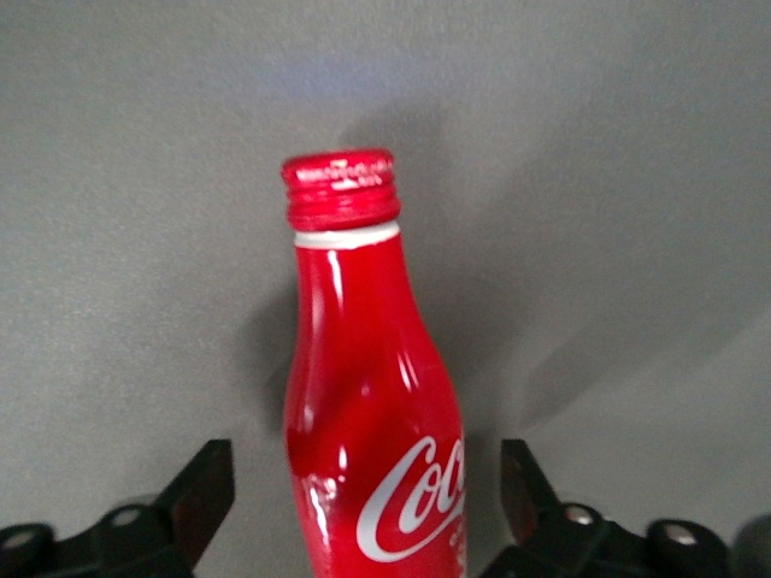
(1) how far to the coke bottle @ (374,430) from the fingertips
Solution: 4.1 cm
